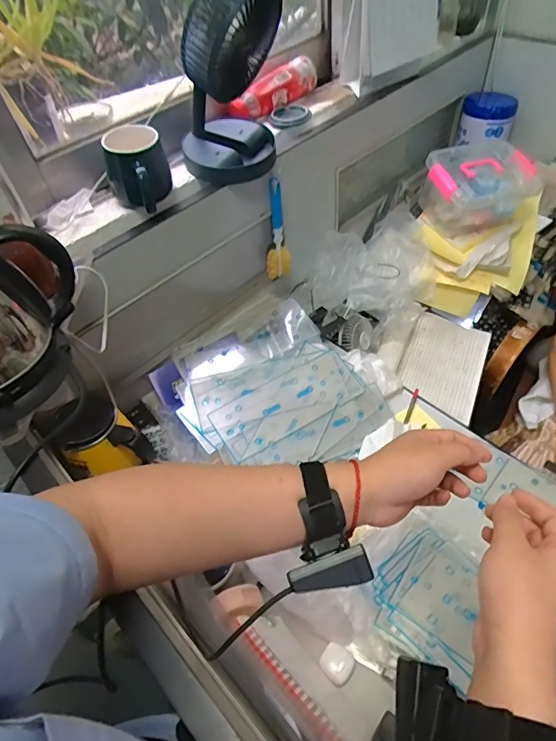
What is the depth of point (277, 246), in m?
0.878
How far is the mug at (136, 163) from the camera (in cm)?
70.0
